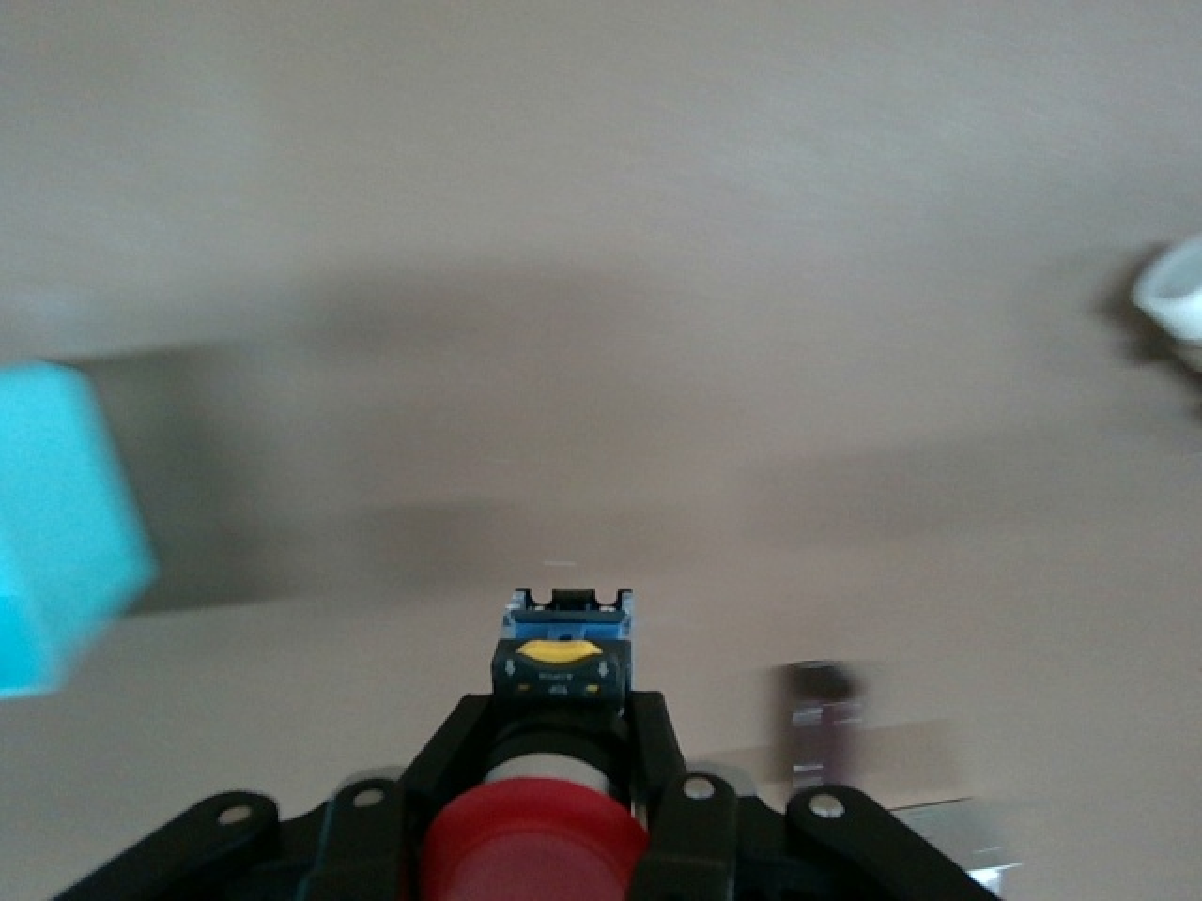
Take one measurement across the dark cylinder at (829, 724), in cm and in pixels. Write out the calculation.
Physical size ≈ 2.8 cm
Edge pixels: (791, 726), (859, 723)
Apparent size = √((859 − 791)² + (726 − 723)²) = 68 px
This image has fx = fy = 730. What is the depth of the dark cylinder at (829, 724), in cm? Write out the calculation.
Depth = focal length × physical size ÷ apparent size = 730 × 2.8 ÷ 68 = 30.1 cm
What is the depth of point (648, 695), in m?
0.155
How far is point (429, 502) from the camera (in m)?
0.299
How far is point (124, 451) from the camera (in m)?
0.292
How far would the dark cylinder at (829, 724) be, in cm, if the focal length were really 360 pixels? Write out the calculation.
Depth = focal length × physical size ÷ apparent size = 360 × 2.8 ÷ 68 = 14.8 cm
